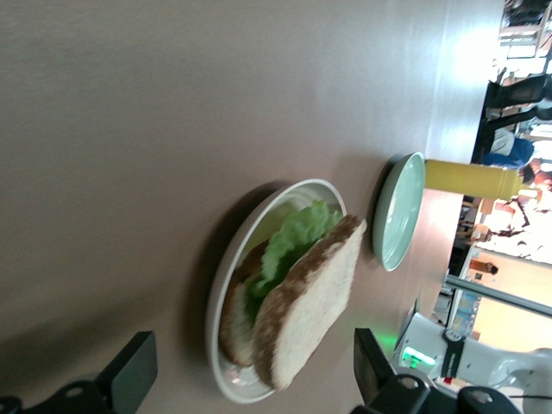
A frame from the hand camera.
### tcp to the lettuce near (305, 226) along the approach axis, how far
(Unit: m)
Approximately 0.108 m.

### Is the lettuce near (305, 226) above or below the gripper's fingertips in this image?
Above.

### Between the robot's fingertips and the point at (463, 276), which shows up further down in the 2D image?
The robot's fingertips.

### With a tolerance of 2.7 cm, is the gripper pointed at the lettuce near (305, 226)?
no

